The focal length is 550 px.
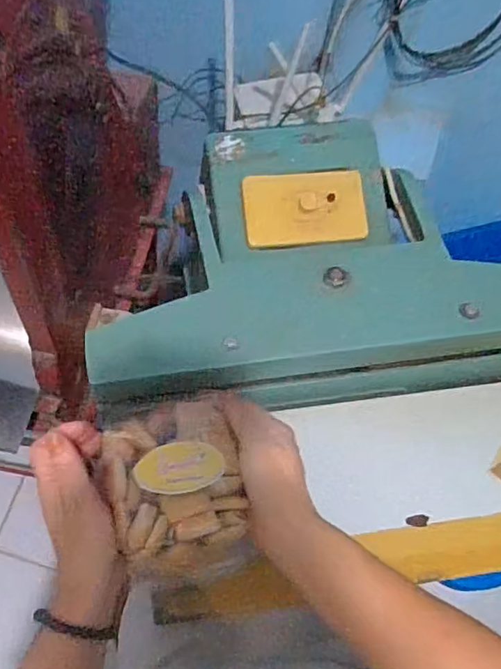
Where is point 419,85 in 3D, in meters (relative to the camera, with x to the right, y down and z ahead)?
(0.248, -0.361, 0.967)

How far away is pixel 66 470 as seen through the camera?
0.37 metres

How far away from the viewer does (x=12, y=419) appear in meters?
0.71

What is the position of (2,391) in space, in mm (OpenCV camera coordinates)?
(-336, 82, 709)

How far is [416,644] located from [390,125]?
0.84m

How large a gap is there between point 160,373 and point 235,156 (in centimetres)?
24.5

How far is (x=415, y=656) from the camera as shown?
13.62 inches

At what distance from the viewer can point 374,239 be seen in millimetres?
606

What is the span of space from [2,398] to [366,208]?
0.50 m

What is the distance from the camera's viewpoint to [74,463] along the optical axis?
377mm

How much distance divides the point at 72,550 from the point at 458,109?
895 mm

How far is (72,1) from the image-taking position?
0.52 metres

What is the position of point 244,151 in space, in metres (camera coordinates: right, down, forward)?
(-0.011, -0.169, 0.587)

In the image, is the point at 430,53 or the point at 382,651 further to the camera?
the point at 430,53

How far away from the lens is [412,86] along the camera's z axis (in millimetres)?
967

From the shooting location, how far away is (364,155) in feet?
2.02

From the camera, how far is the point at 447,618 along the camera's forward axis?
36.3 cm

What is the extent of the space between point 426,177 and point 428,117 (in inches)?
3.53

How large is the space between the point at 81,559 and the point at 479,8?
2.889 ft
